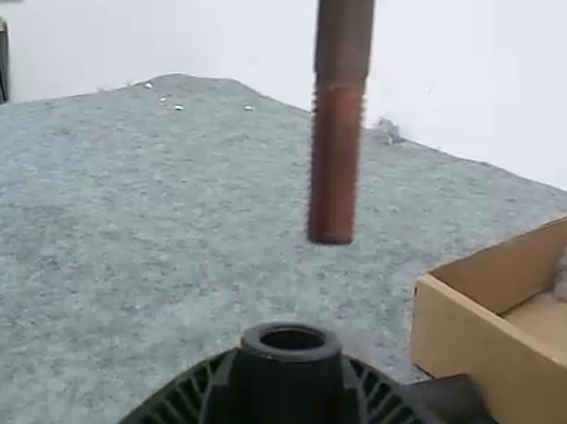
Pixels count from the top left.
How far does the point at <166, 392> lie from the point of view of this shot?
10.7 cm
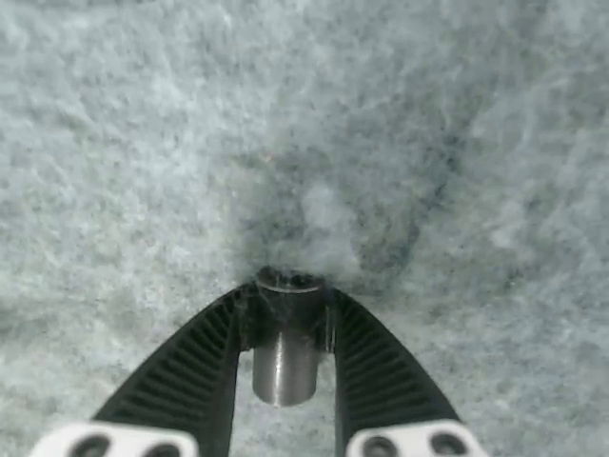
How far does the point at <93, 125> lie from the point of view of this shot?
10.5 cm
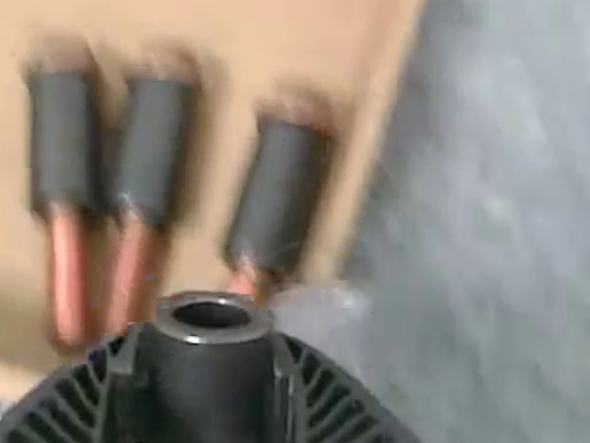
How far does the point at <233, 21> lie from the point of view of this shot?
22.5 cm
